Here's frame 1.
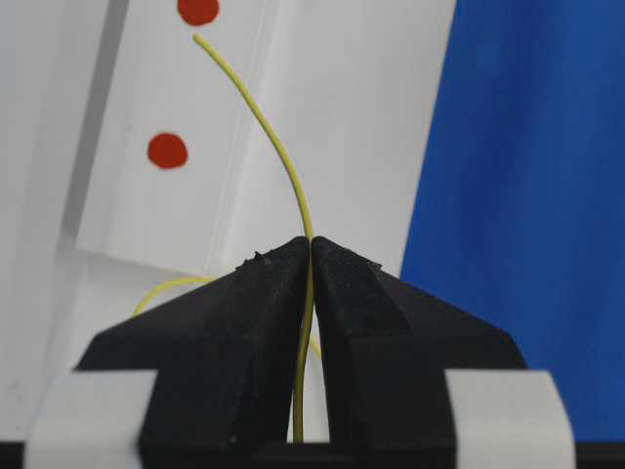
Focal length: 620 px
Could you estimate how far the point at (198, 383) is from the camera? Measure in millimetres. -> 68
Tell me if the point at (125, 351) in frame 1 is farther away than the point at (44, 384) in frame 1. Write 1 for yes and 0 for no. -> 0
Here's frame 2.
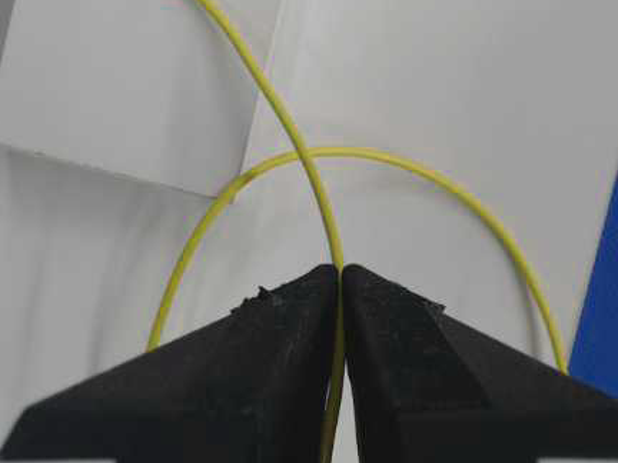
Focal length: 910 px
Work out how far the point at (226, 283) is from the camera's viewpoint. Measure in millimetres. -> 220
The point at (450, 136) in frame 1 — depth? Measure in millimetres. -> 301
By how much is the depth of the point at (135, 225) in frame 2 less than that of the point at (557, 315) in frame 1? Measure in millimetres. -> 87
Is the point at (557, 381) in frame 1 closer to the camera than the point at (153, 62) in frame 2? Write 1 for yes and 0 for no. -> 0
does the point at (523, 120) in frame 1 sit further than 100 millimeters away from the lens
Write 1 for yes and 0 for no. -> 1
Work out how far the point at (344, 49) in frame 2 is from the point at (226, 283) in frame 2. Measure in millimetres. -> 63
